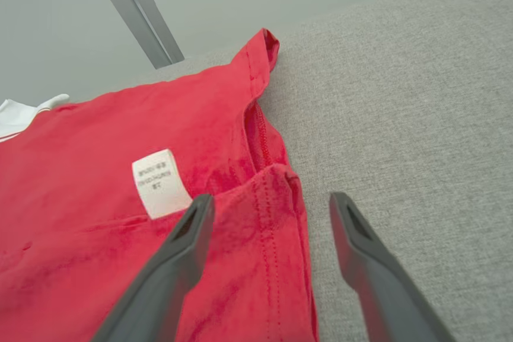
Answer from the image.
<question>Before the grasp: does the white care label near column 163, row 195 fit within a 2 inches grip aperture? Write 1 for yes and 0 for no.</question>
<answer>1</answer>
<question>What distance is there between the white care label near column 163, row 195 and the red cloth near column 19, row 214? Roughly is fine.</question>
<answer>Roughly 6 inches in a straight line.</answer>
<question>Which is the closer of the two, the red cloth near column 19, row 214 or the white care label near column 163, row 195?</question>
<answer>The white care label, I think.</answer>
